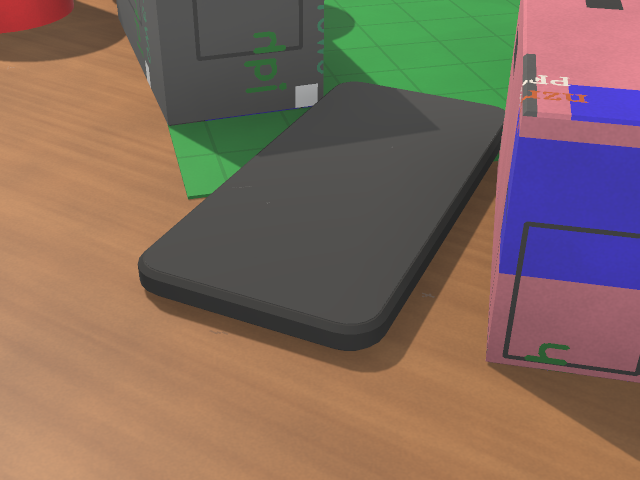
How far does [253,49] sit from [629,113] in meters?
0.172

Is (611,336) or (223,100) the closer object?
(611,336)

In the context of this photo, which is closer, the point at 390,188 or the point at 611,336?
the point at 611,336

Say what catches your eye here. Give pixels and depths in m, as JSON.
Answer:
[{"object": "phone", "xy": [332, 216], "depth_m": 0.247}]

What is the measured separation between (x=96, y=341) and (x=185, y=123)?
0.417ft

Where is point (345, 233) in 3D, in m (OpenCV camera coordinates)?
(0.007, -0.002, 0.239)

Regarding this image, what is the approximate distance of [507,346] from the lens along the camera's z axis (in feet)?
0.664

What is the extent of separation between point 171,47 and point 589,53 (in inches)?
6.19

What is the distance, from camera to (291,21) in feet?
1.021

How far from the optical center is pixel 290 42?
315 mm

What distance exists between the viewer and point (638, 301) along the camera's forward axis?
0.618 ft

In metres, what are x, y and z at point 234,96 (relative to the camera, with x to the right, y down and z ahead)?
(-0.032, -0.054, 0.319)

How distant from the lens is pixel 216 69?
0.311 m

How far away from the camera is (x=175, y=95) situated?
12.24 inches

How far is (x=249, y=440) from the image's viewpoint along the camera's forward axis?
7.27 inches

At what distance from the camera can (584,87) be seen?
181 mm

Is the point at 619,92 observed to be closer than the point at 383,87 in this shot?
Yes

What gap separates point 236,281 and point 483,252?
0.250ft
